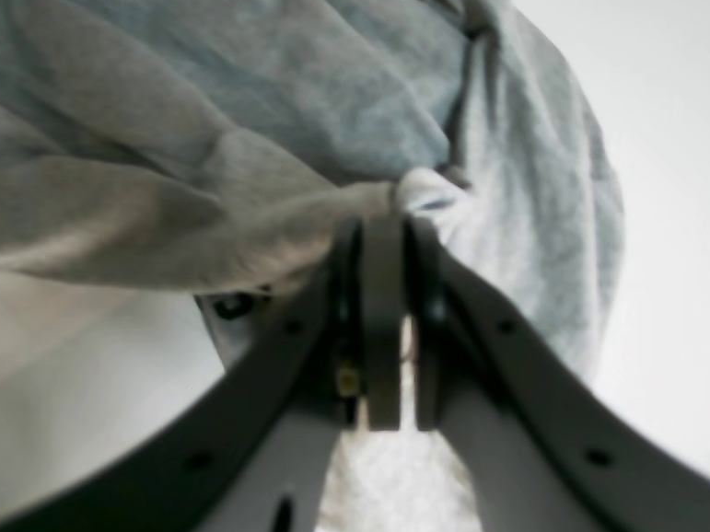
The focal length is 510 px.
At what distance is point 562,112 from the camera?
0.326 metres

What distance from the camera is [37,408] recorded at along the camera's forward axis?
29.6cm

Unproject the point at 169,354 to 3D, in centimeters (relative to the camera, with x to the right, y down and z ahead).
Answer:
(-10.6, 5.1, 30.0)

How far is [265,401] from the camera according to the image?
70mm

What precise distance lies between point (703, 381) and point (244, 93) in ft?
1.141

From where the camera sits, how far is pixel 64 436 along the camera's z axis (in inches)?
11.45

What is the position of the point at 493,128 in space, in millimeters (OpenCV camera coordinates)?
(88, -88, 317)

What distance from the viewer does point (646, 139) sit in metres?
0.367

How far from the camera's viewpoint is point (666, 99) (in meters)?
0.373

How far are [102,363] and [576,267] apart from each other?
0.283 m

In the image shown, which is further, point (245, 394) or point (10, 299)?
point (10, 299)

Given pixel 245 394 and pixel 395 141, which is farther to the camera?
pixel 395 141

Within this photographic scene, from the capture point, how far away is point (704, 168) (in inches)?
14.17

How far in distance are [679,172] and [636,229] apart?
0.060 meters

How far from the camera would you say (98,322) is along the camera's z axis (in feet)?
1.006

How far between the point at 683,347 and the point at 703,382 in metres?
0.027
